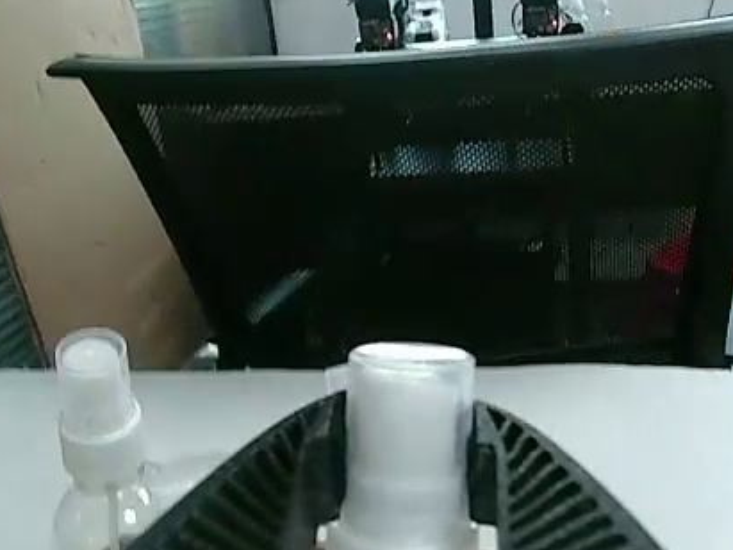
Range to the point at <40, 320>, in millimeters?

Approximately 1021 millimeters.

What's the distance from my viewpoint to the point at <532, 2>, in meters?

The depth is 1.121 meters.

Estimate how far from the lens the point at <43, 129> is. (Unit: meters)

Approximately 1.045 meters.

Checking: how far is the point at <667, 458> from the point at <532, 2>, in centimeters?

They're about 86.1 centimeters apart.

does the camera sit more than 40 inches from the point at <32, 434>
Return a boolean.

false

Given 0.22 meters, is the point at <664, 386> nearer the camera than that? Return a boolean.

false

